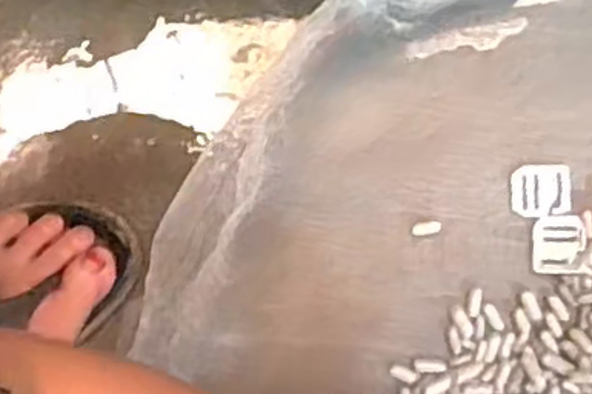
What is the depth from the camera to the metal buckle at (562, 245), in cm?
51.7
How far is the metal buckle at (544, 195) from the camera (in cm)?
52.1
